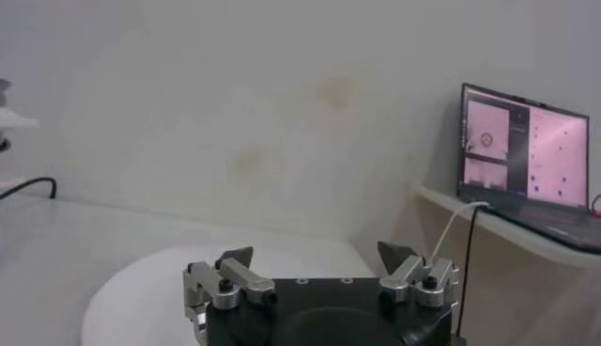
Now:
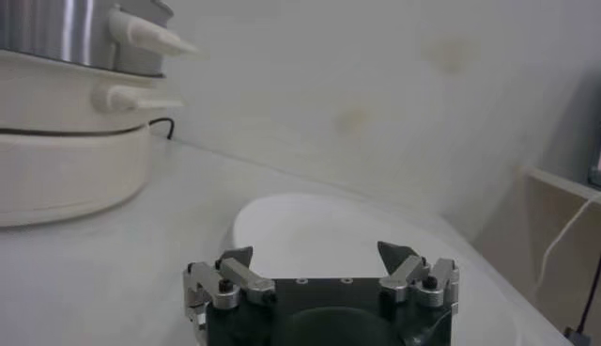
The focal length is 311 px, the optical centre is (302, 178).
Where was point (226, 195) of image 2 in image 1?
[105, 258]
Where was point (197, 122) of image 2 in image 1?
[82, 177]
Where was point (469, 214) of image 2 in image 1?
[371, 235]
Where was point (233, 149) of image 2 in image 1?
[126, 201]
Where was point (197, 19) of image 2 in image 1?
[71, 71]
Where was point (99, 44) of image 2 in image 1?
out of view
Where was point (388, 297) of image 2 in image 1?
on the gripper
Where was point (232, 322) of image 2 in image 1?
on the gripper
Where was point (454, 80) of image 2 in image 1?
[338, 114]
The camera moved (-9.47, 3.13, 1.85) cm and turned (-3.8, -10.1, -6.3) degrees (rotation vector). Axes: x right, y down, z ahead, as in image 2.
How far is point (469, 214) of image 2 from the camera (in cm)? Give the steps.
In image 1: (371, 235)
Lens distortion: small
With the camera's turn undone = (371, 235) rotated by (3.8, 10.1, 6.3) degrees = (424, 227)
Parallax in x = 424 - 469 = -45 px
Pixels from centre = 424 - 302 = 122 px
Depth = (focal length * move right - pixels from centre * move ahead) / parallax = (311 * (-9.47) - 122 * 1.85) / (-45) = (-2945.17 - 225.7) / (-45) = -3170.87 / (-45) = 70.5 cm
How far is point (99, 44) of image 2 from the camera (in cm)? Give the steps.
In image 1: out of view, so can't triangulate
Depth ≈ 25.1 cm
